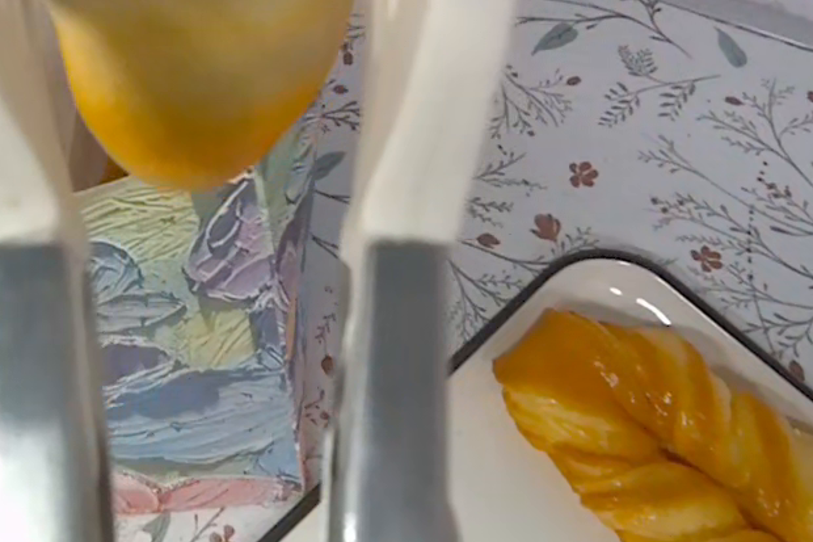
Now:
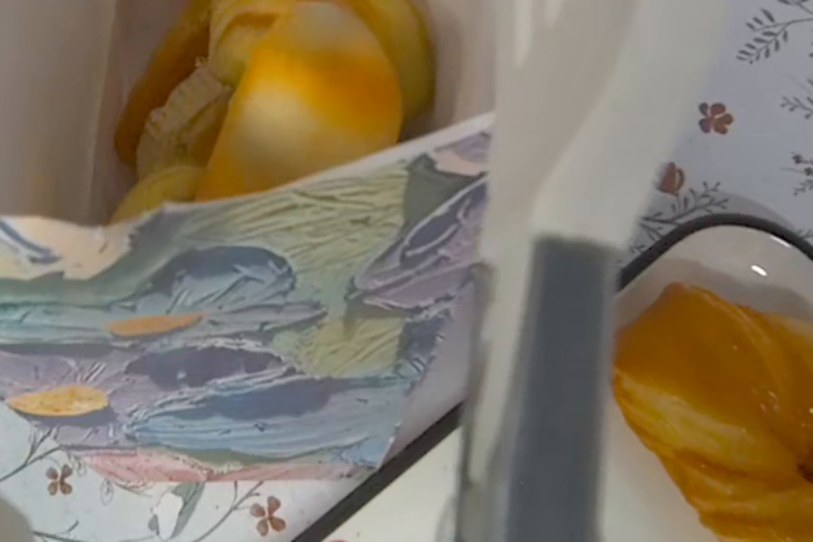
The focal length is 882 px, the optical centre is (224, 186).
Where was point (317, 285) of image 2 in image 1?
[160, 275]
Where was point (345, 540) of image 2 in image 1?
out of view
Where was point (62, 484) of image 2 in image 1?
hidden
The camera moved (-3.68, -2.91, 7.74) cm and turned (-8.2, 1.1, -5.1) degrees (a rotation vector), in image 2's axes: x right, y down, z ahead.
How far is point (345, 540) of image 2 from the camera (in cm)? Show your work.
Match in image 1: out of view, so can't triangulate
Depth by eye: about 34.1 cm
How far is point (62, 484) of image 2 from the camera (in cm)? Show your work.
Match in image 1: hidden, so can't triangulate
Depth by eye: about 36.3 cm
